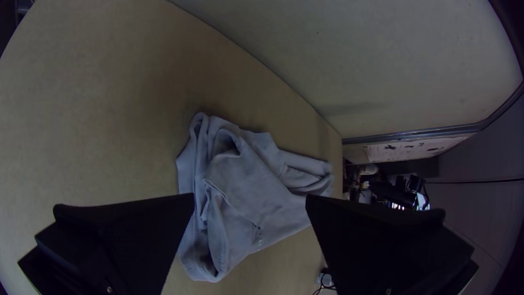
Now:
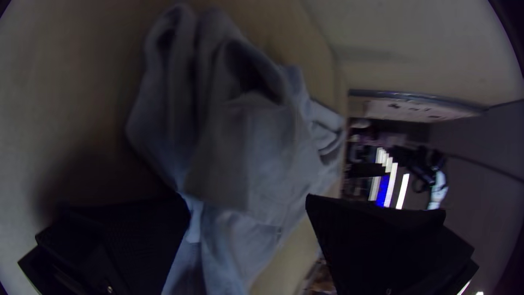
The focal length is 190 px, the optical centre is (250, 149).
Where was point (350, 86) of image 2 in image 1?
[342, 136]
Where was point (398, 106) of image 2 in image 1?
[393, 147]
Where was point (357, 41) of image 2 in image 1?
[334, 99]
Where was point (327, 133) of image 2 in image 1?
[304, 175]
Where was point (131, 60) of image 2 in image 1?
[186, 136]
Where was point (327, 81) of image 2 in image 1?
[309, 136]
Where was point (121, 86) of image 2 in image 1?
[183, 145]
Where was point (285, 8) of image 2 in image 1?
[265, 92]
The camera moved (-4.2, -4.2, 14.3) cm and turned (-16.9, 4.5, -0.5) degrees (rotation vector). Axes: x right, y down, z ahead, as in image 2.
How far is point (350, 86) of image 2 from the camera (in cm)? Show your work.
Match in image 1: (342, 136)
Lens distortion: too large to triangulate
Depth by eye ≈ 83.5 cm
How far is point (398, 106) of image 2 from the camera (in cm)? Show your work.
Match in image 1: (393, 147)
Lens distortion: too large to triangulate
Depth by eye ≈ 100.8 cm
